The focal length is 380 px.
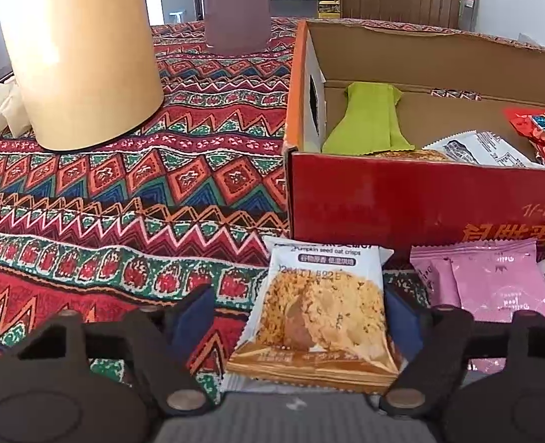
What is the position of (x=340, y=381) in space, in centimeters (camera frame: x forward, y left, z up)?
(12.4, -2.3, -5.7)

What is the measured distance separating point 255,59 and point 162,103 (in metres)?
0.135

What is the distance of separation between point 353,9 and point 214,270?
1.079 meters

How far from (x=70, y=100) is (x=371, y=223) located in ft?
0.825

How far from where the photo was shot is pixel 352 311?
0.467ft

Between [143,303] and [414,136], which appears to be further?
[414,136]

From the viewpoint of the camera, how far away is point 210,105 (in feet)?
1.105

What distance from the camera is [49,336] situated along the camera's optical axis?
0.081 meters

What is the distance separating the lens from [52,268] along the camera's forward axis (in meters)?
0.201

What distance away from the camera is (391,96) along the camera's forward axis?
0.279 m

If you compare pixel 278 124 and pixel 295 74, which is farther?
pixel 278 124

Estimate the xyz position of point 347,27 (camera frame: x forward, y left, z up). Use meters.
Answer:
(0.307, -0.067, 0.178)

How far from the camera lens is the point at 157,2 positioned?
229.0 centimetres

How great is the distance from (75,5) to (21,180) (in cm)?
15.2

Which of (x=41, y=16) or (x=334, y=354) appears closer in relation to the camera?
(x=334, y=354)

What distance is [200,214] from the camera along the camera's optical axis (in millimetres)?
227

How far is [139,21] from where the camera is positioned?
0.274m
